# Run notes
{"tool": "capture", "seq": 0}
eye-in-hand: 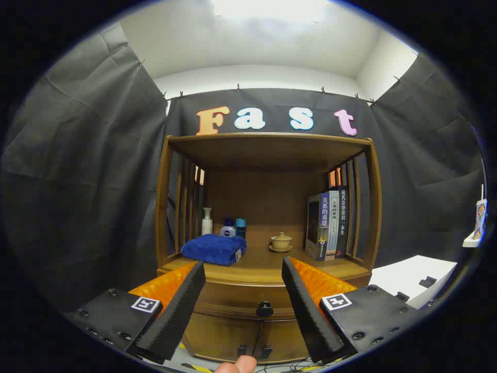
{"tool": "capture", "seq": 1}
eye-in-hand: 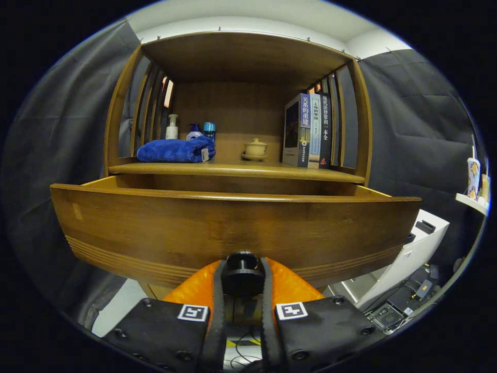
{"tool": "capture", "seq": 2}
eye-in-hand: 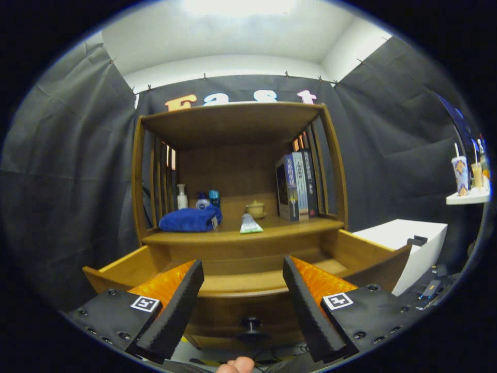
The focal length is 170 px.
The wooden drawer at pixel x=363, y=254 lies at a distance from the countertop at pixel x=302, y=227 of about 203 mm.
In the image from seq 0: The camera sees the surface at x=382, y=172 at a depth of 1068 mm.
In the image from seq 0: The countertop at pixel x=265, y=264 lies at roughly 501 mm from the camera.
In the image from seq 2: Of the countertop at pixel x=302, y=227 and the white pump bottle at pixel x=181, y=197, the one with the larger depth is the white pump bottle.
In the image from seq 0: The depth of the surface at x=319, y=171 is 736 mm.
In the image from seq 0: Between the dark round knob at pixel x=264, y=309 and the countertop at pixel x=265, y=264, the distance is 199 mm.
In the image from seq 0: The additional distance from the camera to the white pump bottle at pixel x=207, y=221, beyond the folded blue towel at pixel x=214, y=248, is 238 mm.
